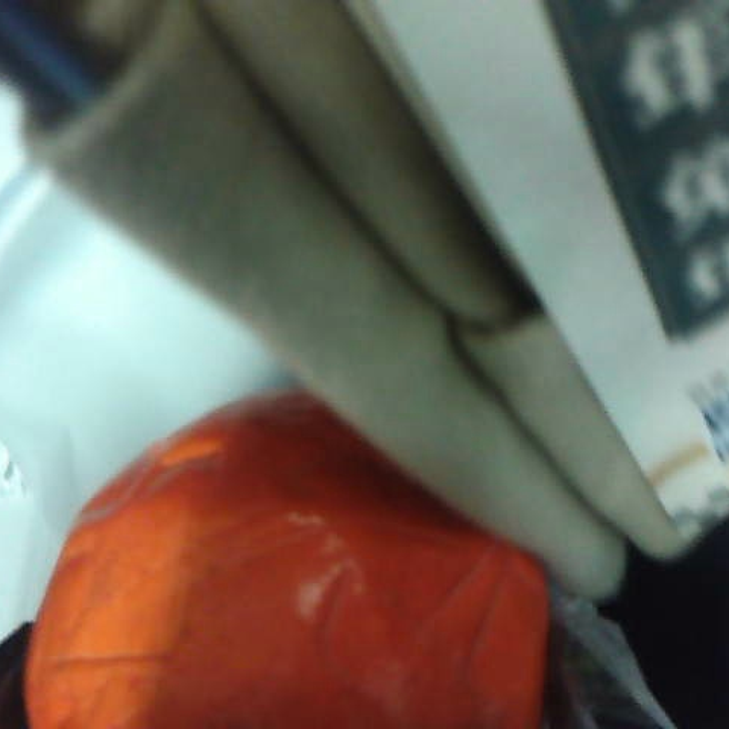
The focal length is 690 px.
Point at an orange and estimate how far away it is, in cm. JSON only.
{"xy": [290, 594], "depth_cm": 7.4}
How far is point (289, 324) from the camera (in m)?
0.06
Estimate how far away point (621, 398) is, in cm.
7.6
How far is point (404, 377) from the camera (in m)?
0.07
